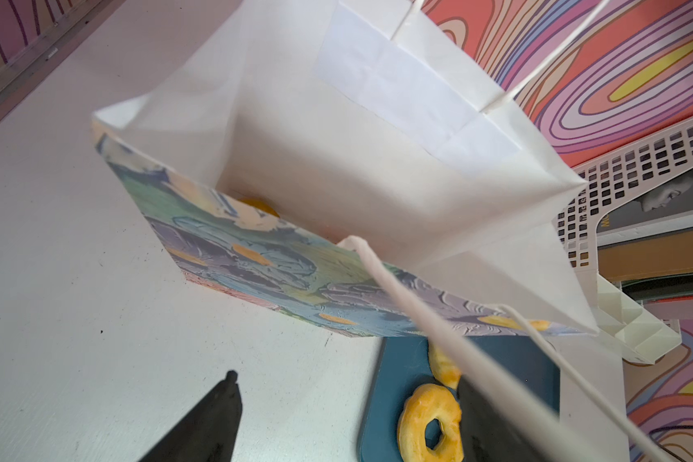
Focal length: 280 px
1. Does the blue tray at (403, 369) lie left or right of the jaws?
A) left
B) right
B
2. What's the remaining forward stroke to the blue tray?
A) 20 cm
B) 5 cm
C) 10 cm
A
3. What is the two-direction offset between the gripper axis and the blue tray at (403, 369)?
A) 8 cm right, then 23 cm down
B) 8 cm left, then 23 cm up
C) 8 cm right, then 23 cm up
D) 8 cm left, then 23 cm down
A
